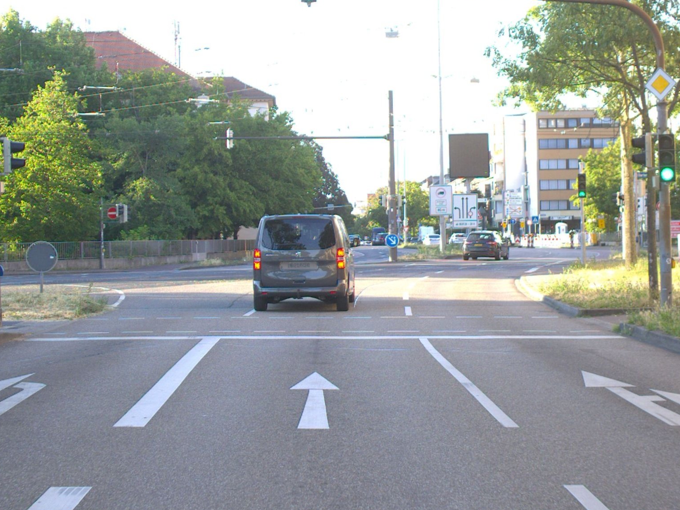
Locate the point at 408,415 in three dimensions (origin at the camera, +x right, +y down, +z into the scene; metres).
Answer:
(0.60, 1.38, 13.29)

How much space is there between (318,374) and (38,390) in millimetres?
3224

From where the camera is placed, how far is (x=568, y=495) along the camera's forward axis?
29.8 ft

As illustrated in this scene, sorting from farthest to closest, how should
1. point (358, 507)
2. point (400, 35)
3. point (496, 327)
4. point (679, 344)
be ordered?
point (400, 35), point (496, 327), point (679, 344), point (358, 507)

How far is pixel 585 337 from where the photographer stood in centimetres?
2268

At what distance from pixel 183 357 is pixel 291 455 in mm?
8219

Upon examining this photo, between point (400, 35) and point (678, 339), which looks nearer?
point (678, 339)

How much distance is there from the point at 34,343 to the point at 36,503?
1309 centimetres

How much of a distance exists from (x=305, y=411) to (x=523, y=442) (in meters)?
2.59

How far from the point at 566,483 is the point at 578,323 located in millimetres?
17484

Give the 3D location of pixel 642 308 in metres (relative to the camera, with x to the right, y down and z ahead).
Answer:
(5.54, 0.98, 27.97)

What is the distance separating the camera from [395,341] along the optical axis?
21818 millimetres

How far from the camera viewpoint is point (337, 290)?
1133 inches

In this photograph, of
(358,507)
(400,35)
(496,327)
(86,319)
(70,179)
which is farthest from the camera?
(70,179)

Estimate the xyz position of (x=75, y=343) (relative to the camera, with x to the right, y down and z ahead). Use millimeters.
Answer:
(-3751, 1246, 21697)

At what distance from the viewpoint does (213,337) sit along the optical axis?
22.5m

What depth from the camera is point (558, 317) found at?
2806 cm

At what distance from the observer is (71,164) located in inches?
2853

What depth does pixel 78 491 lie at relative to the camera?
9.25 metres

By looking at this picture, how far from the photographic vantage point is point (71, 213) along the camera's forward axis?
73150 millimetres

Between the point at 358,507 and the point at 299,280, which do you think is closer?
the point at 358,507

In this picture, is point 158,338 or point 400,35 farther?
point 400,35

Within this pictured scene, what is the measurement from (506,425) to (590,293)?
67.7ft
